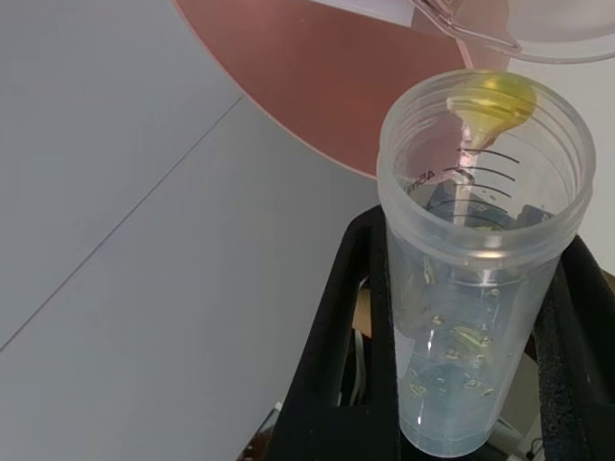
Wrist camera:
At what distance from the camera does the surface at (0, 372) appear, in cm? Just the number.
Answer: 39.0
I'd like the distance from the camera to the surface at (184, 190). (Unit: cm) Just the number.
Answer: 44.9
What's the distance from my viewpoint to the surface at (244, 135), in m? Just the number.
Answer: 0.472
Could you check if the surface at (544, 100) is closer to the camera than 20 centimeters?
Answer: yes
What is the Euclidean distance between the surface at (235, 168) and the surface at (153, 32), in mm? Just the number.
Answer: 146
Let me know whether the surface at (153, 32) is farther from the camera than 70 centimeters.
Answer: no
